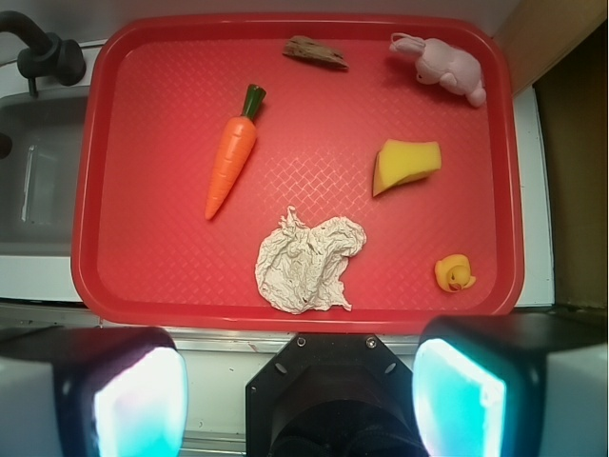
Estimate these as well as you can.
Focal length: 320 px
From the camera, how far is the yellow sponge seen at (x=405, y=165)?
Approximately 27.6 cm.
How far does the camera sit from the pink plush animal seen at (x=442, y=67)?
About 27.9 cm from the camera.
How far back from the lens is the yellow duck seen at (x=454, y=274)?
Estimated at 26.8 cm.
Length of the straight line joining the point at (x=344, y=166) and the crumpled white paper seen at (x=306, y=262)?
10.1 cm or so.
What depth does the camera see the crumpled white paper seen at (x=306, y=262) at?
Its depth is about 27.6 cm.
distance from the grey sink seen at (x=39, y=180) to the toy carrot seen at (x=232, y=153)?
The distance is about 22.0 cm.
